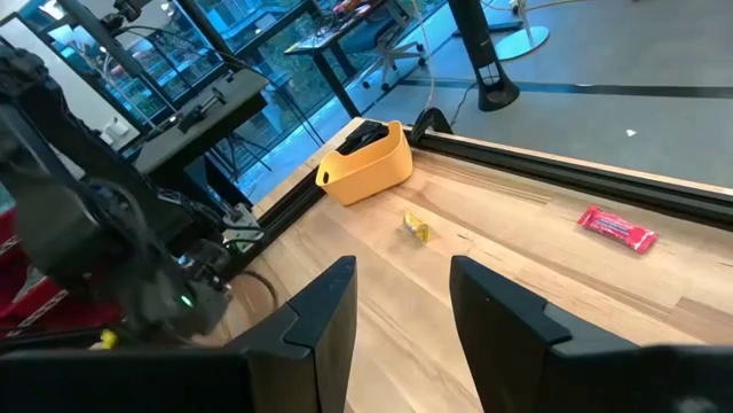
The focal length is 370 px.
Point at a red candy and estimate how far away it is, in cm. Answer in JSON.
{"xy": [615, 227], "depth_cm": 33.9}
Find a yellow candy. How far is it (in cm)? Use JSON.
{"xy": [417, 227], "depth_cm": 46.6}
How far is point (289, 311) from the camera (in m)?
0.070
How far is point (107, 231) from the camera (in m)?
0.334
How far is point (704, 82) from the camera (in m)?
1.554
